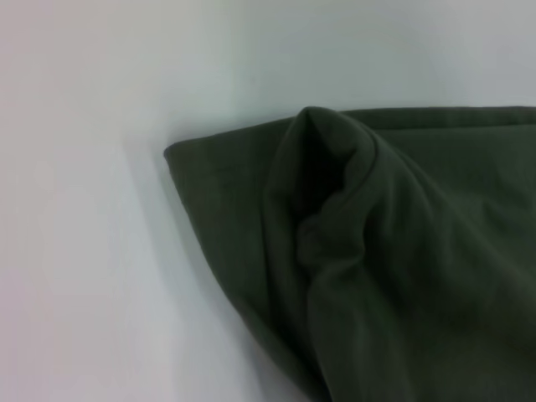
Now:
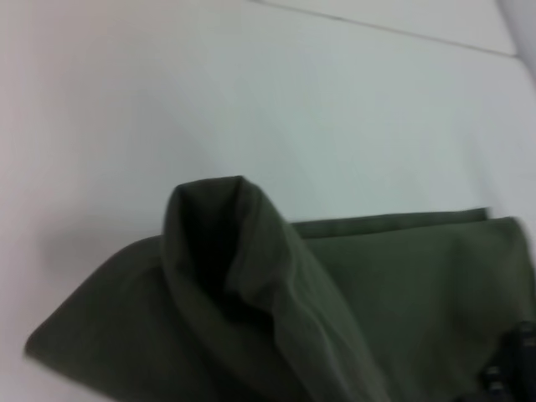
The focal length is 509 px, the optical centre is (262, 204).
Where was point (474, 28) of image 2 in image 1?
out of view
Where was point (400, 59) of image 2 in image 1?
out of view
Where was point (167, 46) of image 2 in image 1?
out of view
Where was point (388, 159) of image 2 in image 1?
out of view
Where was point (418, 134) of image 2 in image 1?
out of view
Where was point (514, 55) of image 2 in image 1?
out of view
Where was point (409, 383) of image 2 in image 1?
out of view
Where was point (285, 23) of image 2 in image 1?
out of view
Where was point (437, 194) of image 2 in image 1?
out of view
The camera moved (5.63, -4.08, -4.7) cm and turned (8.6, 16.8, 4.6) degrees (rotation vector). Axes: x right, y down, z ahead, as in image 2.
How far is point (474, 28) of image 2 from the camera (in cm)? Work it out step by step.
Match in image 1: out of view, so can't triangulate
Depth by eye ~ 76.4 cm
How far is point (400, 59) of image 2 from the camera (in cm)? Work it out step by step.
Match in image 1: out of view, so can't triangulate
Depth by eye ~ 58.4 cm
